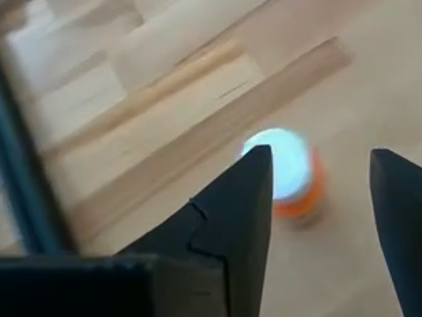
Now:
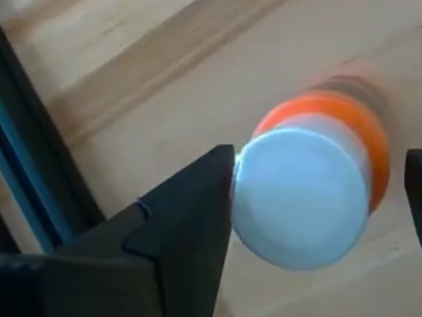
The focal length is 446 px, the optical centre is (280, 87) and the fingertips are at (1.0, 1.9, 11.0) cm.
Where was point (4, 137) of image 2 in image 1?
[36, 229]
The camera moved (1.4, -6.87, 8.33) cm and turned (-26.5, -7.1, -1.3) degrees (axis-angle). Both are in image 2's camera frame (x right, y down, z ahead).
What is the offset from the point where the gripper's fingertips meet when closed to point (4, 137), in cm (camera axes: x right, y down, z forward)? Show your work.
In image 1: (36, 229)
Lens distortion: small
With the camera's turn undone = (36, 229) rotated by (26.5, 7.1, 1.3) degrees = (110, 11)
Parallax in y = 11 - 137 = -126 px
Pixels from centre = 11 - 87 = -76 px
Depth = (focal length * move down - pixels from centre * move ahead) / parallax = (446 * (-6.87) - (-76) * 8.33) / (-126) = (-3064.02 - (-633.08)) / (-126) = -2430.94 / (-126) = 19.3 cm
Right of the camera ≈ -12.1 cm
Down from the camera ≈ 2.2 cm
From the fingertips = (right, down, depth) - fingertips = (-12.1, 2.2, 19.3) - (1.0, 1.9, 11.0) = (-13.1, 0.3, 8.3) cm
Is that point where the fingertips would close? no
